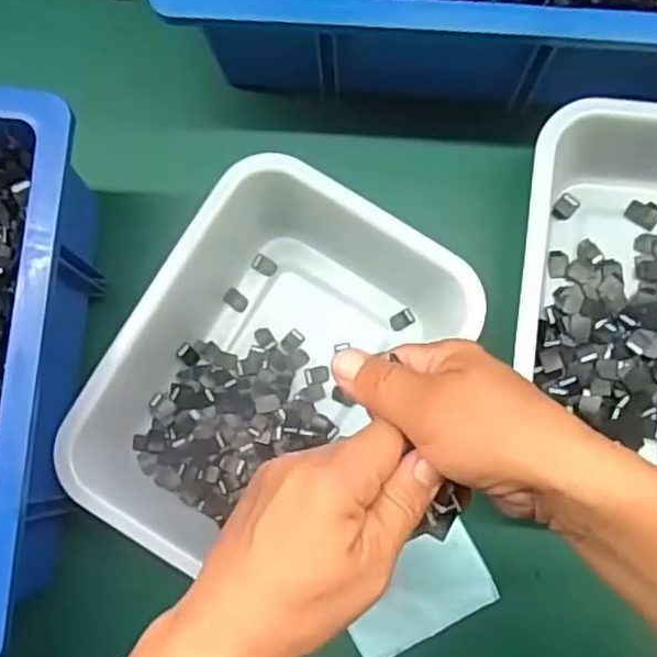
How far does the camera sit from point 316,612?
0.848 ft

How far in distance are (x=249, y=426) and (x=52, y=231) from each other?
17.3 cm

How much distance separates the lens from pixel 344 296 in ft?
1.638

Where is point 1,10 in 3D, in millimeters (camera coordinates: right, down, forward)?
(-232, -222, 535)

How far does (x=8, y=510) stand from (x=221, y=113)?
0.311 meters

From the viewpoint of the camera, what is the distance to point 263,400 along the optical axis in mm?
474

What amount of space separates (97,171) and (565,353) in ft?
1.129

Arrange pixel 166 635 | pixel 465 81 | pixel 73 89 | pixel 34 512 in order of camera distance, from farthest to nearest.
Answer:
1. pixel 73 89
2. pixel 465 81
3. pixel 34 512
4. pixel 166 635

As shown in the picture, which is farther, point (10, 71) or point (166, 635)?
point (10, 71)

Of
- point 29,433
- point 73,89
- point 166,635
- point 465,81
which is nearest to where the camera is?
point 166,635

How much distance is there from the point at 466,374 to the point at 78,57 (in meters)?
0.397

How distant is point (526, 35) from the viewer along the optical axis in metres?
0.421

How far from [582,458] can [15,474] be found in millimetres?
289

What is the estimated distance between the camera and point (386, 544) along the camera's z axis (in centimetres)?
27.2

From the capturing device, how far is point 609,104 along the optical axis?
0.449 m

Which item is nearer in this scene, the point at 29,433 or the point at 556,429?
the point at 556,429

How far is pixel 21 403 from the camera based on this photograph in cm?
38.0

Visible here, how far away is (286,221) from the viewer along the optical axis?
489 millimetres

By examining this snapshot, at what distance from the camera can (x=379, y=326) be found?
0.495 meters

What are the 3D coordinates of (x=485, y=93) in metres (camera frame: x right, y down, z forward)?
(0.103, -0.151, 0.481)

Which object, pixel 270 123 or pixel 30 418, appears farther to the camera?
pixel 270 123

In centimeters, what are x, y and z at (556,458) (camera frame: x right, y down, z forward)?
(8.9, 5.1, 26.9)

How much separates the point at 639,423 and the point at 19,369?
0.390 m
